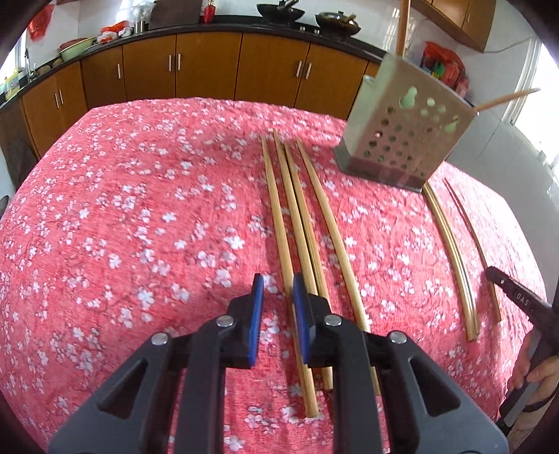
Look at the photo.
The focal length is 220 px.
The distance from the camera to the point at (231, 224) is 15.8 cm.
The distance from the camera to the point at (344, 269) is 15.0 cm.
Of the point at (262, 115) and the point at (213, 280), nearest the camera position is the point at (213, 280).
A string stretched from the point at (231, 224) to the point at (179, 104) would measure 24.9 cm.
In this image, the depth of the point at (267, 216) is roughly 17.0 cm.
